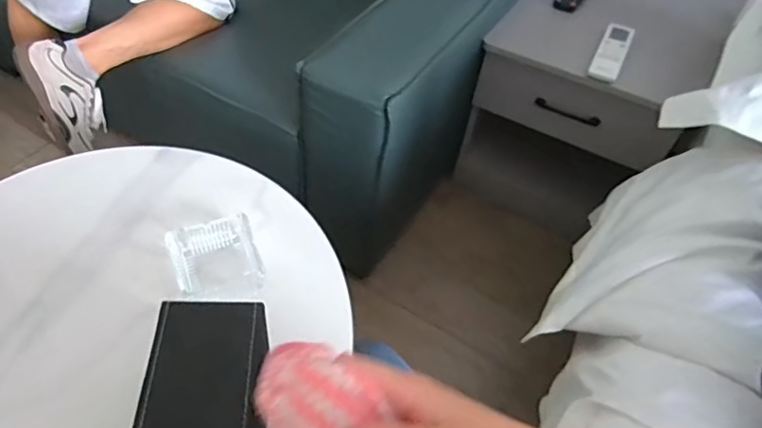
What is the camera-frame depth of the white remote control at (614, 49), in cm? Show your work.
Edges: (622, 25), (600, 80)
Real size across the view ≈ 11.3 cm
Size in pixels = √((622 - 600)² + (80 - 25)²) = 59 px
Focal length ≈ 530 px
Distance = focal length × real size / size in pixels = 530 × 11.3 / 59 = 101.5 cm
